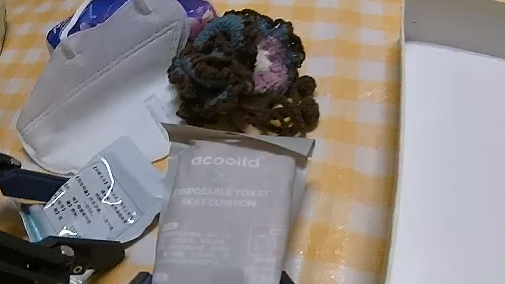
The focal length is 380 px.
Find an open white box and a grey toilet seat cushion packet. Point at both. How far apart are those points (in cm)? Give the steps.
Open white box: at (501, 189), depth ≈ 17.9 cm
Grey toilet seat cushion packet: at (224, 240), depth ≈ 13.6 cm
Gap across the image ≈ 16.9 cm
Depth gap = 17.9 - 13.6 = 4.3 cm
Total distance = √(gap across the image² + depth gap²) = √(16.9² + 4.3²) = 17.4 cm
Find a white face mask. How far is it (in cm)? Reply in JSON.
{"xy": [105, 83], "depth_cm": 25.3}
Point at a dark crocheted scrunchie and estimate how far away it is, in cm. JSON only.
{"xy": [242, 72], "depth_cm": 21.6}
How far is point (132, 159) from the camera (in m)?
0.236
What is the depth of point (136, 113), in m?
0.258
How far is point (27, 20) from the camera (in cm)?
37.1
